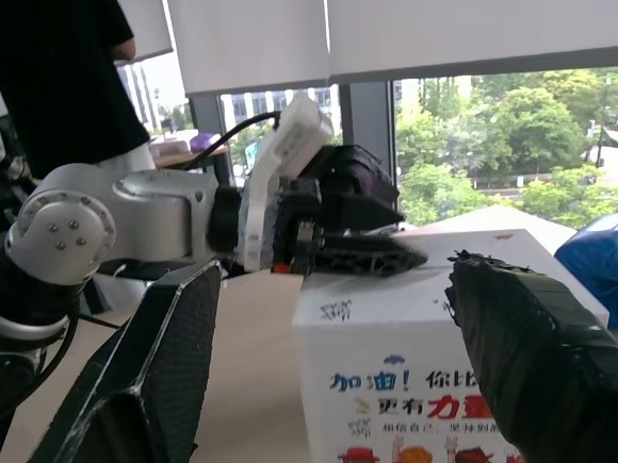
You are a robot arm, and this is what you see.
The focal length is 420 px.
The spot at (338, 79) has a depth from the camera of 37.8 inches.
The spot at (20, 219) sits 9.3 inches from the camera.
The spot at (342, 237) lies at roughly 9.9 inches from the camera.
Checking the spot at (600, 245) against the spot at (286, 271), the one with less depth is the spot at (286, 271).
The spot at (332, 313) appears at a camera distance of 9.1 inches.
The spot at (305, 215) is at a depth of 9.5 inches.
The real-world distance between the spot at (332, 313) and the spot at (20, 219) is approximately 7.4 inches.
